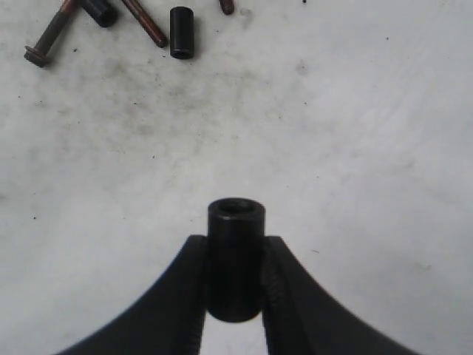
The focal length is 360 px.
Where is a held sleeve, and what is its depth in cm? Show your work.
Location: (234, 222)
Opposite edges: (234, 322), (236, 197)
Size in the image = √((236 - 234)² + (322 - 197)²) = 125 px
Physical size ≈ 3.7 cm
Distance = focal length × physical size / size in the image = 360 × 3.7 / 125 = 10.7 cm
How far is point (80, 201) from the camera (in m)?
0.28
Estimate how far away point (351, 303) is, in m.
0.24
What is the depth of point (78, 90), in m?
0.30
